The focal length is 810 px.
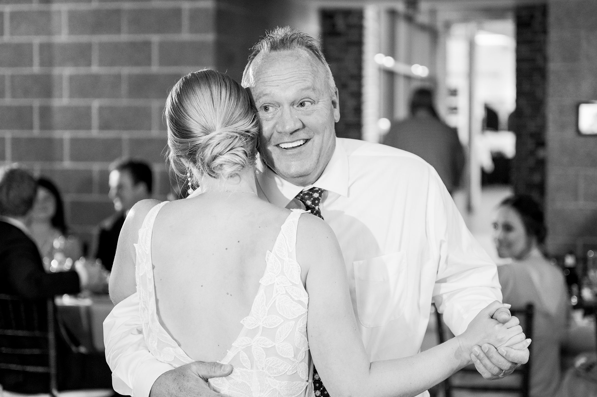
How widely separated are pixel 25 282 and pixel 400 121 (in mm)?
3382

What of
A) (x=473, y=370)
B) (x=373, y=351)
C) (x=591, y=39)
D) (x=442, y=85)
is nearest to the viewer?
(x=373, y=351)

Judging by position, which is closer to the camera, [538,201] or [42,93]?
[42,93]

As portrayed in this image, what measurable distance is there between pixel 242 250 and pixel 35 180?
8.76 ft

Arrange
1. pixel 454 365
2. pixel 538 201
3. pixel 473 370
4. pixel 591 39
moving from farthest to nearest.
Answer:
pixel 538 201, pixel 591 39, pixel 473 370, pixel 454 365

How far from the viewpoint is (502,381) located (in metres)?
3.19

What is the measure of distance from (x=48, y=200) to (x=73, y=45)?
1.25 m

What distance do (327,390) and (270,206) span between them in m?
0.35

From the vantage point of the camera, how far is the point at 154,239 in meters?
1.48

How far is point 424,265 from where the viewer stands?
5.98 feet

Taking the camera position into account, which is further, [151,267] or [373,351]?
[373,351]

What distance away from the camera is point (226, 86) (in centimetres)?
145

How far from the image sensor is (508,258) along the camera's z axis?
12.2 feet

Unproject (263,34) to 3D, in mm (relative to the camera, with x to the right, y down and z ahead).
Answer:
(-246, -1169, 5729)

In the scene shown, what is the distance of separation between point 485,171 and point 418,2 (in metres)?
13.9

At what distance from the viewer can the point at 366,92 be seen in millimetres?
7960

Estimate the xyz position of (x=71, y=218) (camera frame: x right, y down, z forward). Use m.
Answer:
(-1.57, 0.14, 5.57)

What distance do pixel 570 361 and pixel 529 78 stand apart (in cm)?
443

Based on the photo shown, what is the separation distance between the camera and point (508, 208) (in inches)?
146

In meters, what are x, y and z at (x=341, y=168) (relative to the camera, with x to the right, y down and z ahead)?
(0.10, -0.07, 1.86)

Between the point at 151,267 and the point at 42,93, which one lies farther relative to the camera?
the point at 42,93

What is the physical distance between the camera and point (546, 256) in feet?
13.9

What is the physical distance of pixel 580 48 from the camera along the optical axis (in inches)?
196
